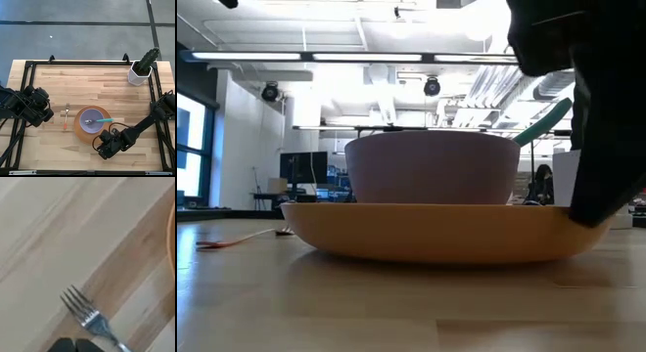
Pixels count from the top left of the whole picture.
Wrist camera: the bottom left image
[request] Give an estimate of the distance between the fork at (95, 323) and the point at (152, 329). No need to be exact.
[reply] 2 inches
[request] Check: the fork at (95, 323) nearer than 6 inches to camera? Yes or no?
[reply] no
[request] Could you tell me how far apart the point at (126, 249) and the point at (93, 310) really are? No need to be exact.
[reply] 3 inches
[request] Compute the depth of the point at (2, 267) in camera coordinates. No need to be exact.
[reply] 16 inches
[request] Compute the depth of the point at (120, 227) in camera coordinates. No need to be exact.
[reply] 16 inches
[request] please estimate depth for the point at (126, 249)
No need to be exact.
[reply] 16 inches
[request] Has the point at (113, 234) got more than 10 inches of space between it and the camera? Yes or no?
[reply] yes
